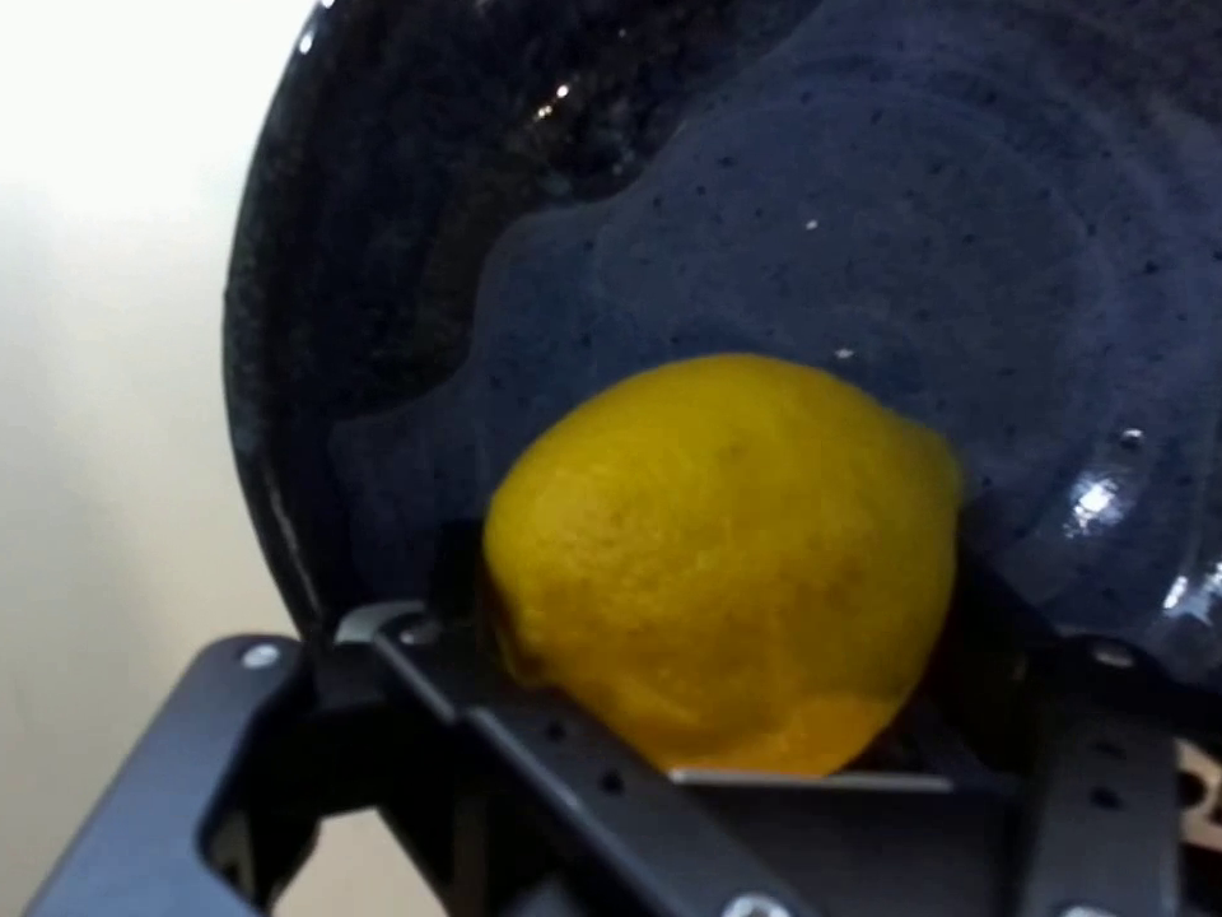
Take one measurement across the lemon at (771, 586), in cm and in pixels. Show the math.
Physical size ≈ 6.8 cm
Opposite edges: (530, 445), (922, 675)
Size in the image = √((922 - 530)² + (675 - 445)²) = 454 px
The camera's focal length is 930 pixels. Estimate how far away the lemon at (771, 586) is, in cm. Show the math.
Depth = focal length × physical size / size in the image = 930 × 6.8 / 454 = 13.9 cm
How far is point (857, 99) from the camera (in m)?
0.17
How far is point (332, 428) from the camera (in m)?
0.16
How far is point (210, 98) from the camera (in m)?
0.20
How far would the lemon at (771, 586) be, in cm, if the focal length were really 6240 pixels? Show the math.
Depth = focal length × physical size / size in the image = 6240 × 6.8 / 454 = 93.5 cm
